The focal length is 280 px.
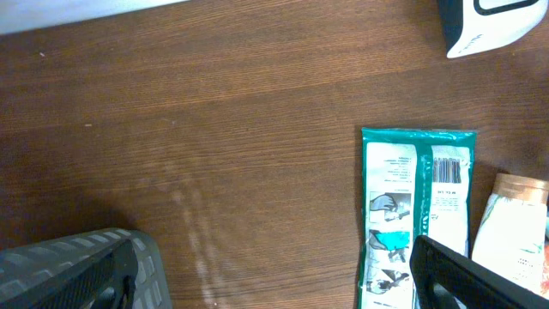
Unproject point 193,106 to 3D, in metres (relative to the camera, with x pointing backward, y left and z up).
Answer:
(-0.387, 0.114, 0.067)

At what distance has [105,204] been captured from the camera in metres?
0.389

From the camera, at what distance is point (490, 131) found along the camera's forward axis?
36.0cm

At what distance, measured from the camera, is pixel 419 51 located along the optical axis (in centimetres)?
37.0

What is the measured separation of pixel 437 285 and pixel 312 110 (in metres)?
0.312

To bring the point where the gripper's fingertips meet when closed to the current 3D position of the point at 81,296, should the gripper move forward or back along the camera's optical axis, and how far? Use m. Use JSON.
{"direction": "back", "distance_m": 0.026}

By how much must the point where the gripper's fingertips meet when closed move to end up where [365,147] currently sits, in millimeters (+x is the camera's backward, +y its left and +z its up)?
(-261, -117, 44)

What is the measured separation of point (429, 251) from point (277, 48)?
0.349 meters

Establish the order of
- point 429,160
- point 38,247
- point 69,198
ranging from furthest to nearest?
point 69,198
point 429,160
point 38,247

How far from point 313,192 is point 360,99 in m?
0.140

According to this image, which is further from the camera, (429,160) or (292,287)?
(292,287)

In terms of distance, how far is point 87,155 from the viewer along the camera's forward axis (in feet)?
1.293

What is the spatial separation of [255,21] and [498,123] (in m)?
0.352

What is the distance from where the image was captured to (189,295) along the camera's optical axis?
37.7cm

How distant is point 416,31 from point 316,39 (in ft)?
0.437

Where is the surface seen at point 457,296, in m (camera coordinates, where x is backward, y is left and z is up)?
(-0.072, -0.048, -0.037)

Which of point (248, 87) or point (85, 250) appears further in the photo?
point (248, 87)

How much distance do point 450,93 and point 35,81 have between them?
0.585m

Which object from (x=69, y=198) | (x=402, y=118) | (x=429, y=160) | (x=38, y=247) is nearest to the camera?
(x=38, y=247)

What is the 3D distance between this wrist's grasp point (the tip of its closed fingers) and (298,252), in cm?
29.2

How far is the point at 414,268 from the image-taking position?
0.307 feet

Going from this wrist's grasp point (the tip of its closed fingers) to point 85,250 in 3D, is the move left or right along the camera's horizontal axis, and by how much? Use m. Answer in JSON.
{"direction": "left", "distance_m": 0.177}

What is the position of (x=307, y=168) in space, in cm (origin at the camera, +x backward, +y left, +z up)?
(-37.3, -4.3, -1.8)

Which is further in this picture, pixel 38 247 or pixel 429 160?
pixel 429 160

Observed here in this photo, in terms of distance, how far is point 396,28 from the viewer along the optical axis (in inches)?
14.68

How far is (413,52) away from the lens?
1.216ft

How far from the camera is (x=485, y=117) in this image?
0.361 meters
